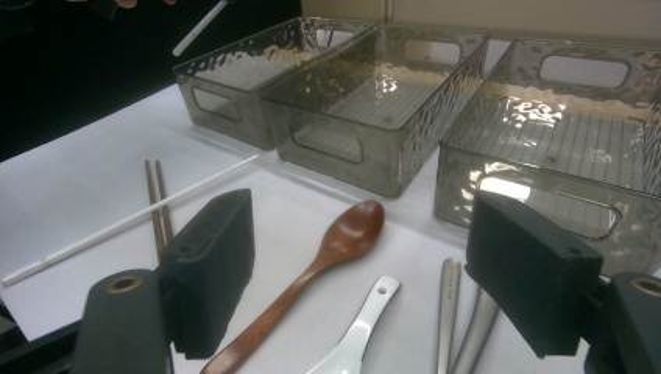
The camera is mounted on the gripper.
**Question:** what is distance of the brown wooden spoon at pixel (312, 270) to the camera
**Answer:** 0.254 meters

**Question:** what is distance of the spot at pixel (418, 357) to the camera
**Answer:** 0.211 meters

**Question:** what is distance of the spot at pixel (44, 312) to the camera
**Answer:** 0.263 meters

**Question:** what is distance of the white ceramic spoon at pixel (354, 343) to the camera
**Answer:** 0.208 meters

